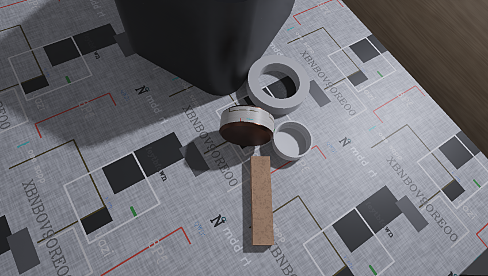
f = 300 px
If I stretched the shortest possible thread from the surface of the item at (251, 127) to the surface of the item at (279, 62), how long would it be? approximately 0.04 metres
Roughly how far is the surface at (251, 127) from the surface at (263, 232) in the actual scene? approximately 0.15 metres
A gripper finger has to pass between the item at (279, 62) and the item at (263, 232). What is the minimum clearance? approximately 0.09 metres
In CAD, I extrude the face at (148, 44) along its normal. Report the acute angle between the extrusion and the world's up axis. approximately 90°
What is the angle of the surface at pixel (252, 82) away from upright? approximately 89°
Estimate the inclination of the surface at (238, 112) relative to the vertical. approximately 66°
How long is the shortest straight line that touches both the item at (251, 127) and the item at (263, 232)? approximately 0.02 metres
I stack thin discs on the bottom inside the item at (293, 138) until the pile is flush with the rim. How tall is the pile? approximately 0.02 metres
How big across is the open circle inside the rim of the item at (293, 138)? approximately 0.06 metres
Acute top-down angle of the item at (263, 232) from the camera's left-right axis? approximately 89°
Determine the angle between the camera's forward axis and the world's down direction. approximately 24°
